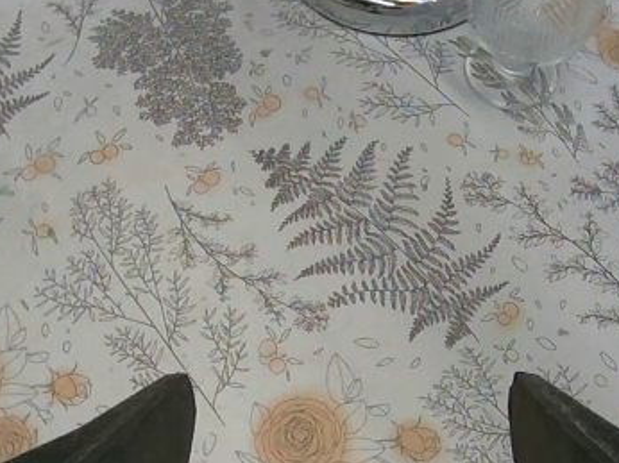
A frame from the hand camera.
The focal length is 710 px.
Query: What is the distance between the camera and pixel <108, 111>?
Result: 422 millimeters
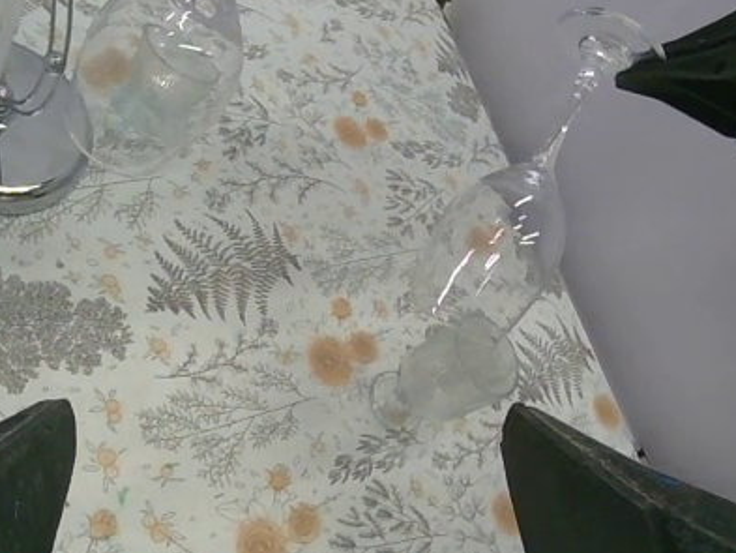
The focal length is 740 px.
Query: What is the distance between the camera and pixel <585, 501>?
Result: 110 millimeters
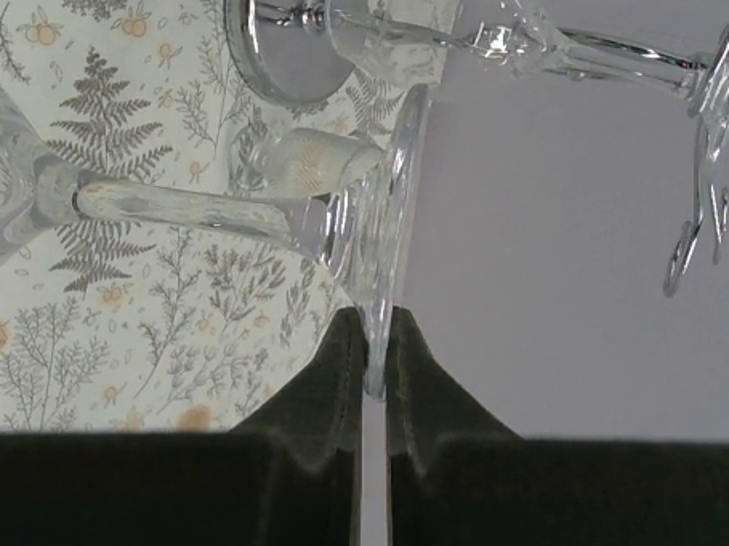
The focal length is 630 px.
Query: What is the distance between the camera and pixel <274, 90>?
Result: 485 millimeters
